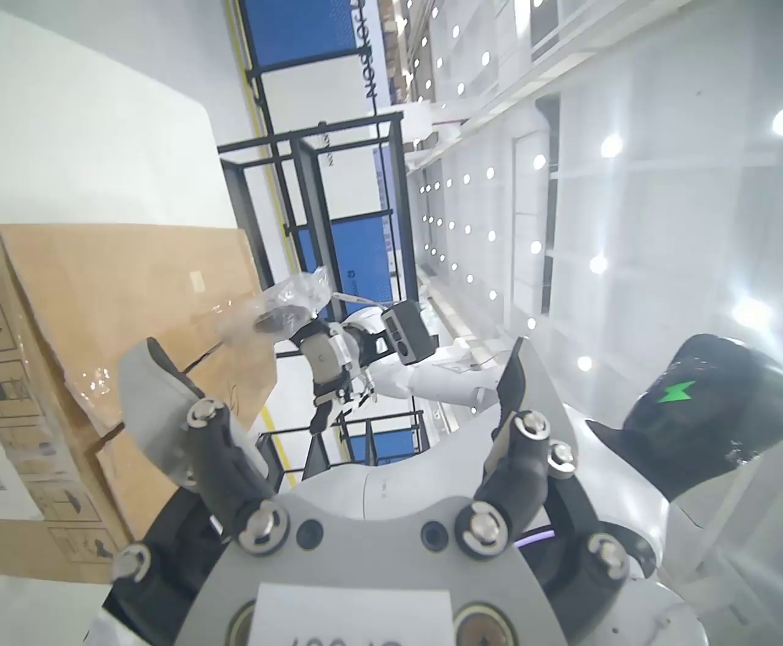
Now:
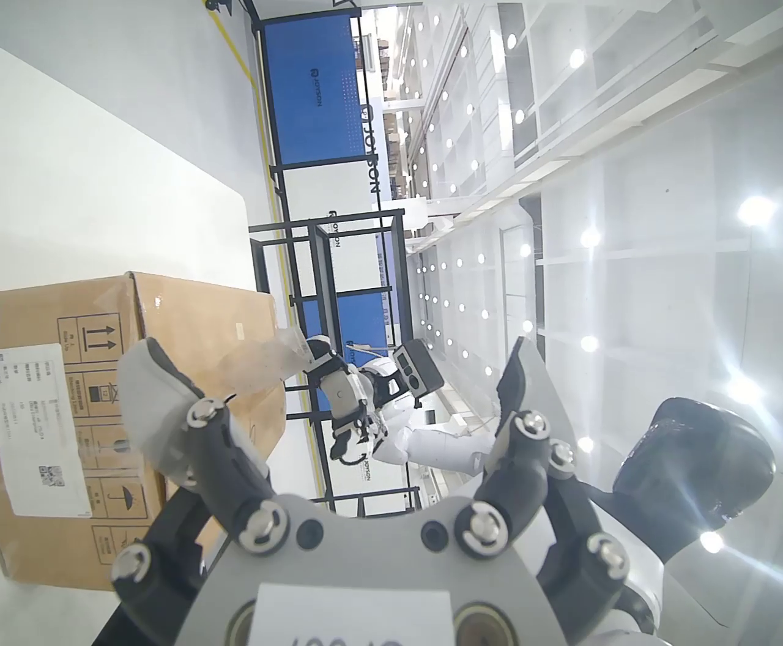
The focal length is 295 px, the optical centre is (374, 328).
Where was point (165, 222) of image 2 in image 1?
[103, 147]
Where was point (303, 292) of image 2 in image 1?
[297, 220]
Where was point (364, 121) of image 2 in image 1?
[354, 8]
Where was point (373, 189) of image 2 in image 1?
[368, 94]
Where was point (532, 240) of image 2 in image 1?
[547, 150]
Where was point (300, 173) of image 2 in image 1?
[282, 76]
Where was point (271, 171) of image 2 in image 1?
[247, 76]
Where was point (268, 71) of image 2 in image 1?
out of view
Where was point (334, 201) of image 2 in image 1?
[323, 109]
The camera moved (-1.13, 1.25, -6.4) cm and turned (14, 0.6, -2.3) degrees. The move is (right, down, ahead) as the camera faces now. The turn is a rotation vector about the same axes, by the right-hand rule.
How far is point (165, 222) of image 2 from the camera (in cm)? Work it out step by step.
Same point in image 1: (103, 147)
Lens distortion: too large to triangulate
Depth ~ 46.0 cm
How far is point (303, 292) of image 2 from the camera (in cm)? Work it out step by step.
Same point in image 1: (297, 220)
Lens distortion: small
Corrected for the turn = (297, 220) rotated by (-14, -0.6, 2.3) degrees = (301, 293)
Disparity in x = 301 - 303 = -2 px, too small to triangulate
Depth ~ 333.6 cm
